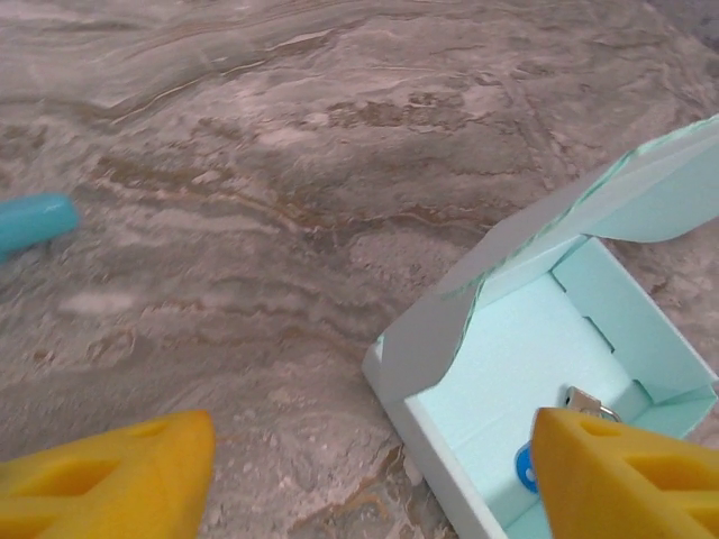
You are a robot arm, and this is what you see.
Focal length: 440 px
Prompt: Which side of centre, left or right, is the only one the smooth blue tube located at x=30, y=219 is absent from?
Response: right

Prompt: Is nudging the smooth blue tube to the left in the camera frame the way to close the gap between it and the gripper?
Response: no

